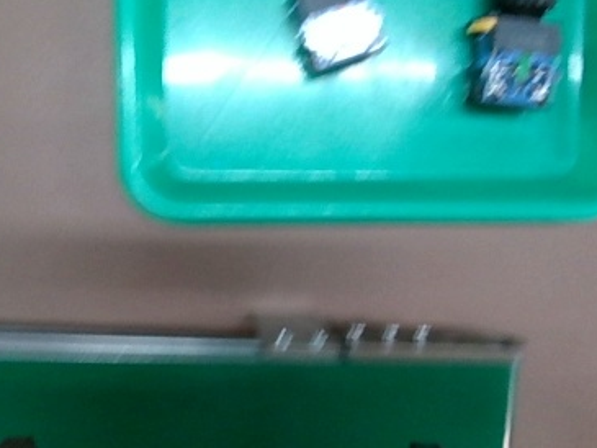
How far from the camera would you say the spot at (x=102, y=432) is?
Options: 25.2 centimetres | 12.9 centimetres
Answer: 25.2 centimetres
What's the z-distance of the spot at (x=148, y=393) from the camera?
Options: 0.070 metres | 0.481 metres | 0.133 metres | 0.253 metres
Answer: 0.253 metres
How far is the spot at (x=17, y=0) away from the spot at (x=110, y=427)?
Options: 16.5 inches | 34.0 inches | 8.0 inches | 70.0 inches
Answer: 8.0 inches
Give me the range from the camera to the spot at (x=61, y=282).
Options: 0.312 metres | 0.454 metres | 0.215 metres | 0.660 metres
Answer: 0.312 metres
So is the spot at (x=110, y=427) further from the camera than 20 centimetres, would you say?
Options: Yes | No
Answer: Yes
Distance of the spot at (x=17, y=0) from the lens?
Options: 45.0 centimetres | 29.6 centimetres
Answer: 29.6 centimetres
